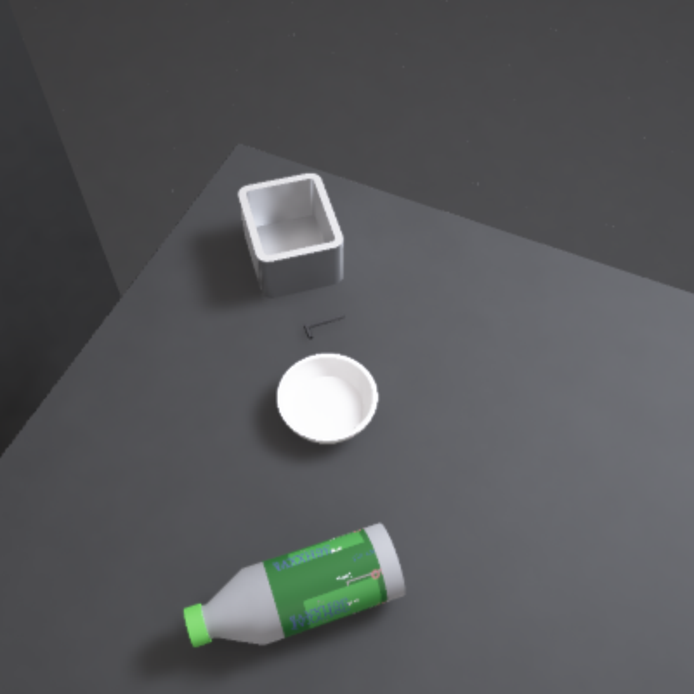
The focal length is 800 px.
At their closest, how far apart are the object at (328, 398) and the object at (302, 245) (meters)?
0.096 m.
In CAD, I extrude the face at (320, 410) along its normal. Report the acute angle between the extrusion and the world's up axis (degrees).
0°.
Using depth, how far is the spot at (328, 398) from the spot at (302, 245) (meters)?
0.193 m.
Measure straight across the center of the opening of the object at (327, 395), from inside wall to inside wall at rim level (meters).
0.085 m.
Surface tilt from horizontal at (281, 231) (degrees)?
1°.
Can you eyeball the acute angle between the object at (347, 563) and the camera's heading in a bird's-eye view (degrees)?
70°.
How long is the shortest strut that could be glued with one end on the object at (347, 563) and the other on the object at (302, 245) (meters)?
0.277 m.
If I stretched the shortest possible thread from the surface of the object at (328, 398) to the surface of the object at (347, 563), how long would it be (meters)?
0.089 m.
